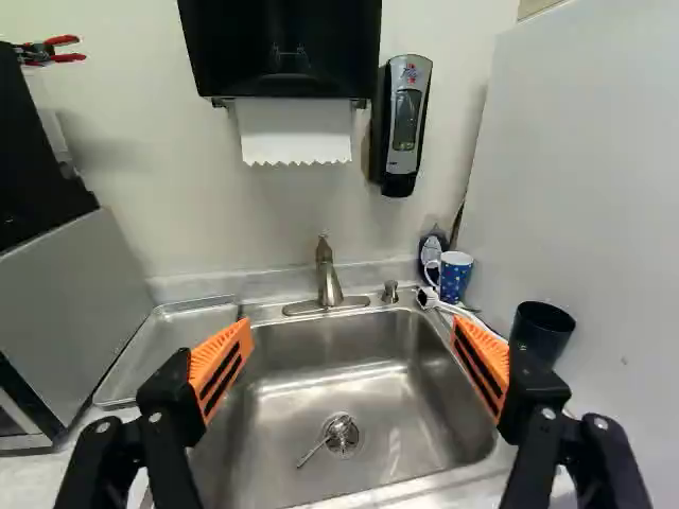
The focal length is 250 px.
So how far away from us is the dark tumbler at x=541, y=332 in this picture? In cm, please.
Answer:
about 42.9 cm
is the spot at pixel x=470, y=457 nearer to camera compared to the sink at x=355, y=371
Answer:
yes
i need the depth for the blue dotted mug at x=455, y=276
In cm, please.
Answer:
about 70.6 cm
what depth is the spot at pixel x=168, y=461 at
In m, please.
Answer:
about 0.087 m
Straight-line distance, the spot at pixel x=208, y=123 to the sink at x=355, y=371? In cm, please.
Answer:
about 76.6 cm
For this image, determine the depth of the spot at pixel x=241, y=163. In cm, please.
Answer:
about 63.3 cm
